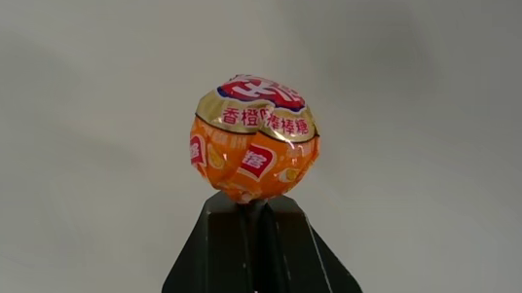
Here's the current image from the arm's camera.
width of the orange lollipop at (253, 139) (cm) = 2.7
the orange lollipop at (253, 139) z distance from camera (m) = 0.077
